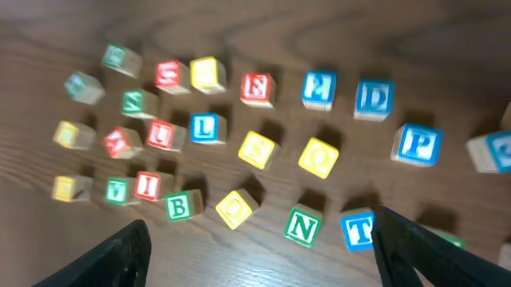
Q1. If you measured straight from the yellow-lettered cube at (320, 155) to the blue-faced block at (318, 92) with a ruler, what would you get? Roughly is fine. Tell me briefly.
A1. 6 cm

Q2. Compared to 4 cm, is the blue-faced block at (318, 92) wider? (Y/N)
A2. N.

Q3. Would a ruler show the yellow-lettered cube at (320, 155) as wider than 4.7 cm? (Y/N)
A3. N.

